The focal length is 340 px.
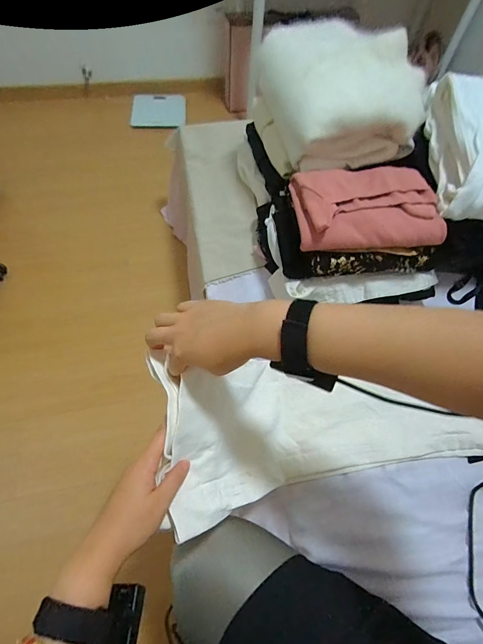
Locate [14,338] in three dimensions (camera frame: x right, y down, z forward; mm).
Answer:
(-721, 52, 1088)

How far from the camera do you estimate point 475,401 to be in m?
0.253

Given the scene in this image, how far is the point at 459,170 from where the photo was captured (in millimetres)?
561

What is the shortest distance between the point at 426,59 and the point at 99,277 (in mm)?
1893

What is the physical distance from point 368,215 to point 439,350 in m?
0.362

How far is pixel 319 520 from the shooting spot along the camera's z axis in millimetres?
517

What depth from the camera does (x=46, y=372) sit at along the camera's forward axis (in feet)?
3.601

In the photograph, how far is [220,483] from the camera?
434 millimetres

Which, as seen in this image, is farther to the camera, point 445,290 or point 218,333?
point 445,290

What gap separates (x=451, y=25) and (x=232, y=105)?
1067 millimetres

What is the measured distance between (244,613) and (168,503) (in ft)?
0.743

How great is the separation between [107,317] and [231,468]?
893 millimetres

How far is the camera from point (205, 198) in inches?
33.40

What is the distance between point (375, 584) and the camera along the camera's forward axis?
0.478m

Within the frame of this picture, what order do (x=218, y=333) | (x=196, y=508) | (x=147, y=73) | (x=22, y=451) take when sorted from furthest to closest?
(x=147, y=73), (x=22, y=451), (x=196, y=508), (x=218, y=333)

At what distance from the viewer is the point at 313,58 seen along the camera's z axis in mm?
575

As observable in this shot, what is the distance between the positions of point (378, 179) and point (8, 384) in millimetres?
1134

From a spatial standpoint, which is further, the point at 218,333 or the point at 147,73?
the point at 147,73

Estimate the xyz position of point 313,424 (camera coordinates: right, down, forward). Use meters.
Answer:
(0.117, 0.168, 0.559)

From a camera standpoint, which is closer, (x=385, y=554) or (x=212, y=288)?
(x=385, y=554)

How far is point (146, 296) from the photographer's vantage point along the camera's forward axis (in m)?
1.218

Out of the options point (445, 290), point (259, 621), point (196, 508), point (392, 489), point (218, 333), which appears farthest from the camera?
point (445, 290)

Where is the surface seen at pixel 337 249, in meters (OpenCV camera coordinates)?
(0.158, -0.119, 0.562)
